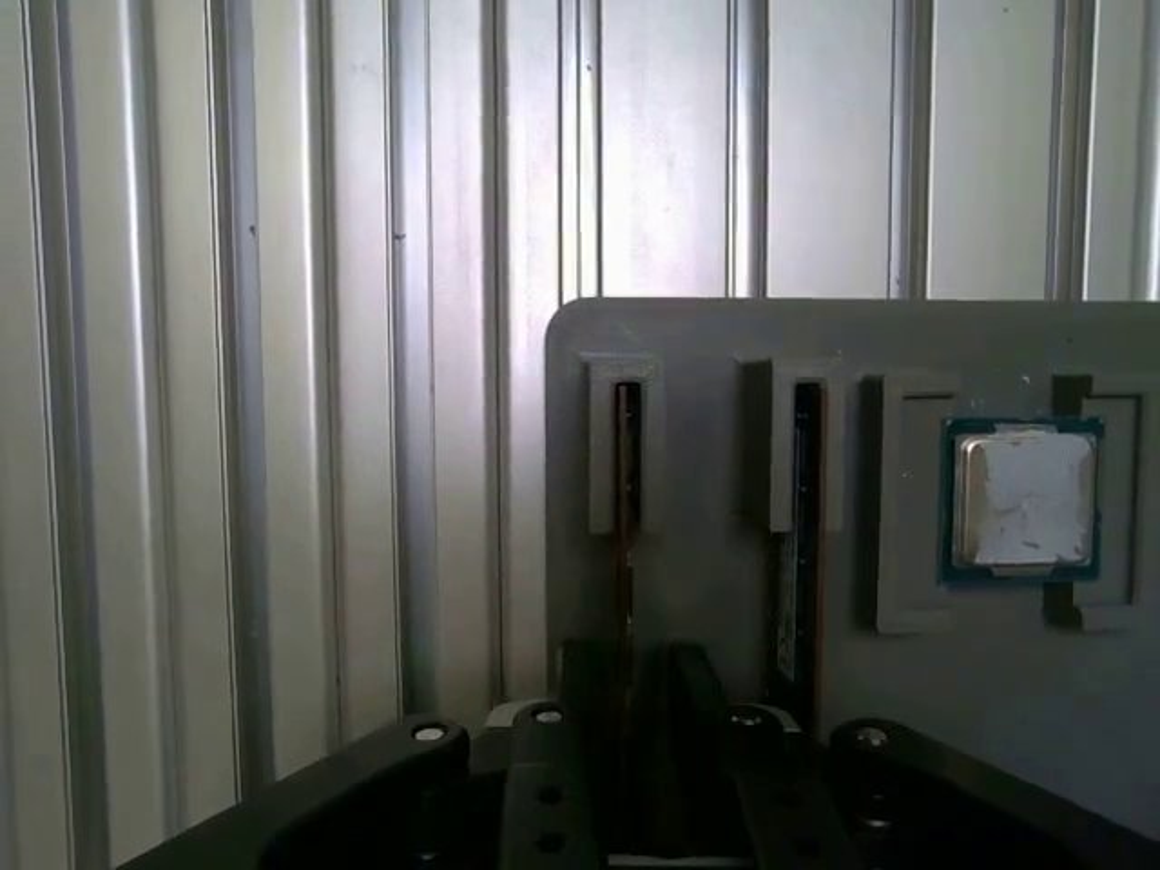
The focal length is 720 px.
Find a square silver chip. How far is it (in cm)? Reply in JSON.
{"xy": [1024, 479], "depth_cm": 15.4}
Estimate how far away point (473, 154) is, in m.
0.16
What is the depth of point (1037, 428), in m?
0.15
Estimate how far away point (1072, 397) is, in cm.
15.9
